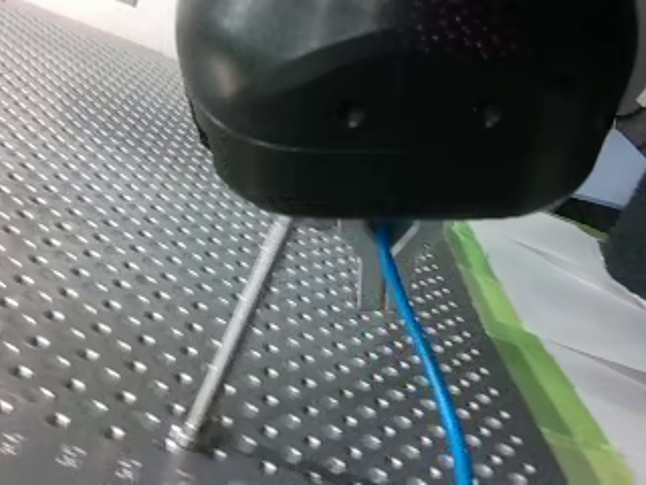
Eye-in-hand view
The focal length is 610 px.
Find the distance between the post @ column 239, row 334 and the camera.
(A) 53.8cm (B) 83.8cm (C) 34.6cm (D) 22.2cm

(D)

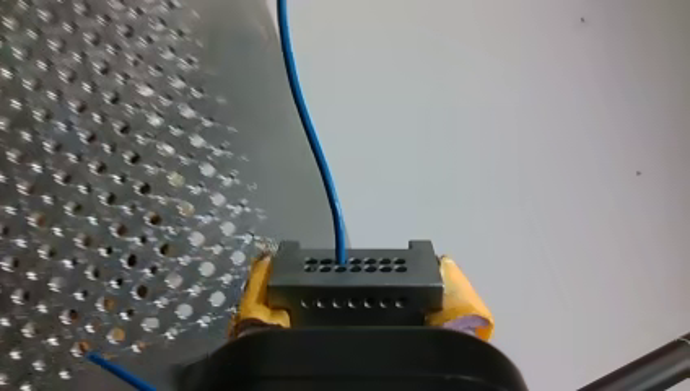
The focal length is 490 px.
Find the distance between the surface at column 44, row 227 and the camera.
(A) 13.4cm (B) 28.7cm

(B)

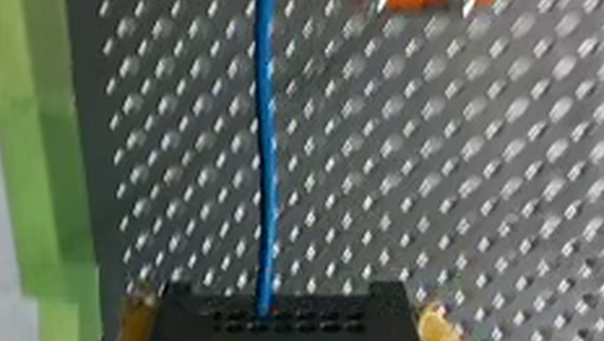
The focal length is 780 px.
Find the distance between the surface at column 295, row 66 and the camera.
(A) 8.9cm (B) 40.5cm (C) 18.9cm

(B)

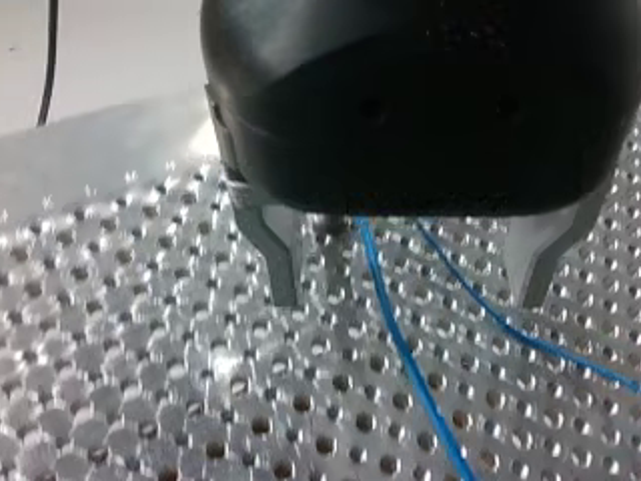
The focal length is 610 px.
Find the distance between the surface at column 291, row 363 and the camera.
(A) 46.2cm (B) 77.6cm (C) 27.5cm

(C)

